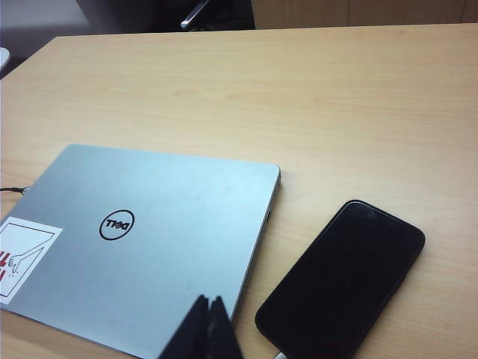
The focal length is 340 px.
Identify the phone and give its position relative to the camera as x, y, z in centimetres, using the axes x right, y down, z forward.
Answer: (6.2, 11.4, 28.4)
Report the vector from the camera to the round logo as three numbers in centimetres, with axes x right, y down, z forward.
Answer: (-14.1, 5.2, 38.0)
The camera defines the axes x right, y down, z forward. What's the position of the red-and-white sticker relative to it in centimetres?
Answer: (-24.9, 7.0, 39.1)
